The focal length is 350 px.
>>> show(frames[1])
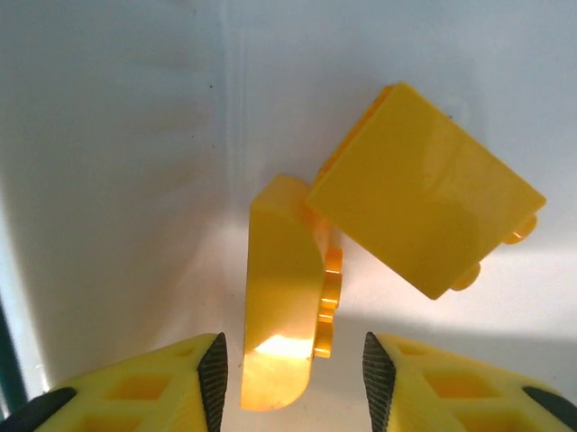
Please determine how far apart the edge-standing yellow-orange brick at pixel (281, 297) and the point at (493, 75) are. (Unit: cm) 7.9 centimeters
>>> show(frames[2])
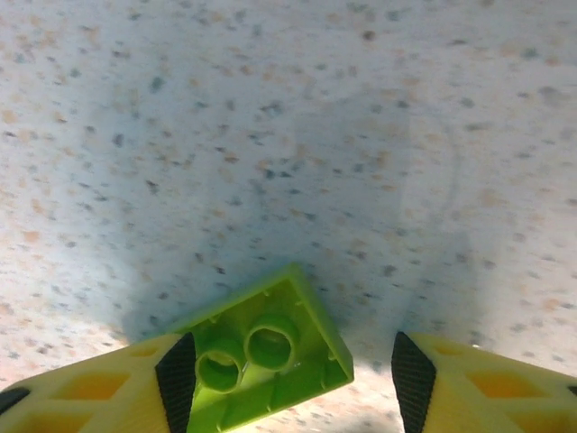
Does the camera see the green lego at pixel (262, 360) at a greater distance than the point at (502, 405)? yep
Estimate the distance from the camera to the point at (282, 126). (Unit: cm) 8.8 centimeters
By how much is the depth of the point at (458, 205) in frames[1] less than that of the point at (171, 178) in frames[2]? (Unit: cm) 2.3 centimeters
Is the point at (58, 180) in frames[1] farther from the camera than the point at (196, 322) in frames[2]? nope
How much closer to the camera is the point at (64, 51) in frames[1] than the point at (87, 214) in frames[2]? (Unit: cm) 4.2 centimeters
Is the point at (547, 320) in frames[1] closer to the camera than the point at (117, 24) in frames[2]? nope
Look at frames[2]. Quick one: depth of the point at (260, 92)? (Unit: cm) 8.7 centimeters
